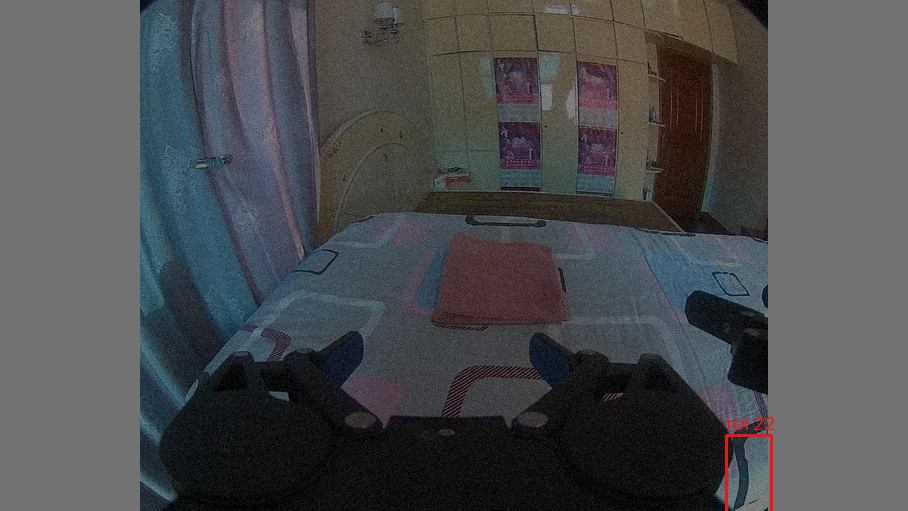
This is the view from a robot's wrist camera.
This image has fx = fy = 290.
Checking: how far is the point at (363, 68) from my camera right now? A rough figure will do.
1.3 m
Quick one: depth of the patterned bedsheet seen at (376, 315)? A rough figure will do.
0.6 m
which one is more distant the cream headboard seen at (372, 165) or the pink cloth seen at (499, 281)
the cream headboard
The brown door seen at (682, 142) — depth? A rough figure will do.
2.4 m
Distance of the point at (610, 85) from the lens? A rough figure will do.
2.0 m
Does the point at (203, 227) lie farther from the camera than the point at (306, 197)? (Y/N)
N
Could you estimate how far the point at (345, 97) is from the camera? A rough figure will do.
1.2 m
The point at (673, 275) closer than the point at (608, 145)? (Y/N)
Y
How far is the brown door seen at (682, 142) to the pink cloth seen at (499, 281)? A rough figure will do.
3.5 m
